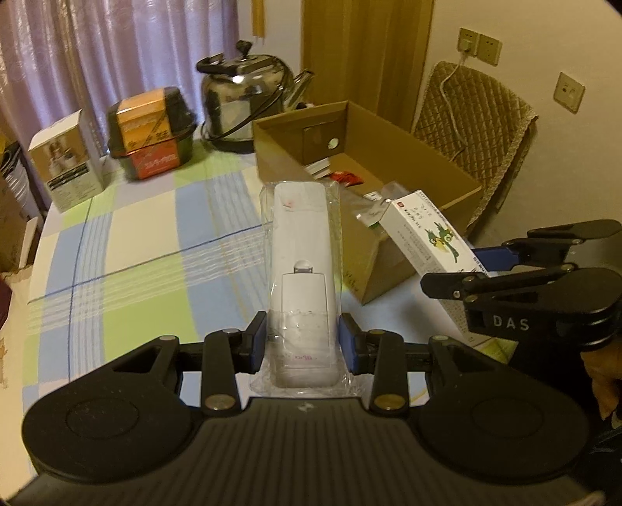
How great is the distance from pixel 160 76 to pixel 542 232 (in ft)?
5.471

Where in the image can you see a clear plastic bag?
(301,249)

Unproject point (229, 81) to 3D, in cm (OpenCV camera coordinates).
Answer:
(-15.7, -34.5, 51.3)

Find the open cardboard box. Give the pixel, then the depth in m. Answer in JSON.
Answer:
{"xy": [408, 155], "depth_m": 0.457}

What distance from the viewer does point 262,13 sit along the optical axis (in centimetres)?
80.6

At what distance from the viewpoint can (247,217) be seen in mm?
486

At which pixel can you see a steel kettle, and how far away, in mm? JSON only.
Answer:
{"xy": [248, 104], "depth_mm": 552}

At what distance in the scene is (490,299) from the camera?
12.2cm

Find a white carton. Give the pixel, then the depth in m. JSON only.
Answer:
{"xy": [65, 159], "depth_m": 0.430}

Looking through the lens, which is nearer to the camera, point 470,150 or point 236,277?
point 236,277

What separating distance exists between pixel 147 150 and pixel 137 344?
0.386 meters

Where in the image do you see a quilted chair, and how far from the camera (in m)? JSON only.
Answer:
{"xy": [474, 129], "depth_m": 0.726}

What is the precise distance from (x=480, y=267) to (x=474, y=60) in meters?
0.876

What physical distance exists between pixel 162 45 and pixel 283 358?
1.595 meters

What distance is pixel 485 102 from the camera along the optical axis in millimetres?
655

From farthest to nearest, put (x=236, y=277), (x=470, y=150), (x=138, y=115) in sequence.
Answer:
1. (x=470, y=150)
2. (x=138, y=115)
3. (x=236, y=277)

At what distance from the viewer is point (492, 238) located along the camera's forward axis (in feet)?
2.865

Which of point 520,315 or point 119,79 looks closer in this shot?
point 520,315

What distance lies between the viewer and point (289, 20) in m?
0.682

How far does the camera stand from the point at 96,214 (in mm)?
491

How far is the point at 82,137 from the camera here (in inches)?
17.06

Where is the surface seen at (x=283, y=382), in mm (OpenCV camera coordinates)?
(-11, 67, 134)
